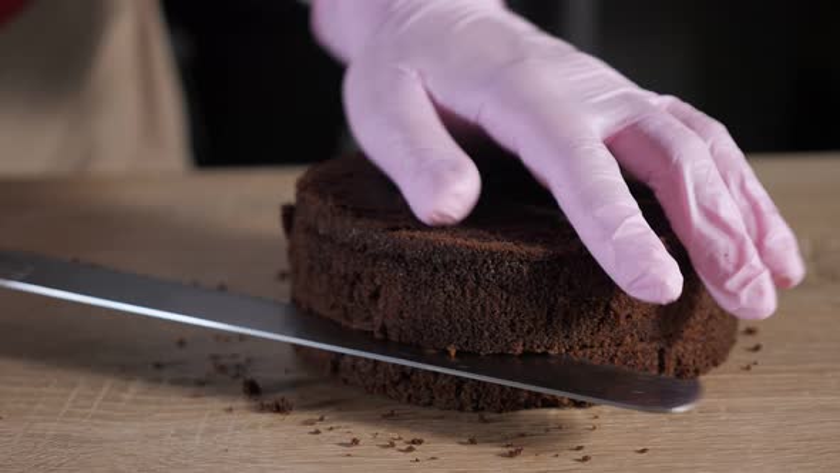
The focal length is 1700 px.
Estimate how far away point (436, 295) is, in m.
0.580
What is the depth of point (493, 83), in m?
0.617
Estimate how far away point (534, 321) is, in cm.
57.5
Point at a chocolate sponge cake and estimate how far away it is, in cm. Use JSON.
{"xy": [480, 284], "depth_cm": 57.5}
